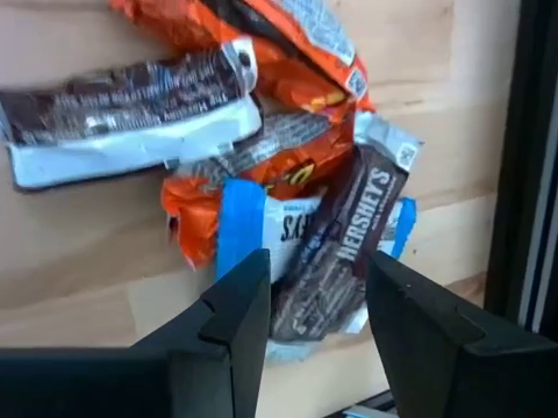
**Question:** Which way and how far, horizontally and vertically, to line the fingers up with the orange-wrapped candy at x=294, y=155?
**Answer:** The sideways and vertical offset from the gripper's axis to the orange-wrapped candy at x=294, y=155 is 0.009 m left and 0.029 m up.

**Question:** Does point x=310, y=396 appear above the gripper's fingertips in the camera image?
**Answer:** No.

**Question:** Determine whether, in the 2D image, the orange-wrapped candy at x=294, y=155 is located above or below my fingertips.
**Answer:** The orange-wrapped candy at x=294, y=155 appears above the fingertips in the 2D image.

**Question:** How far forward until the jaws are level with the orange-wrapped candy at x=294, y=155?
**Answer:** Depth-wise, along the approach, the orange-wrapped candy at x=294, y=155 lies in front of the fingers by 0.020 m.

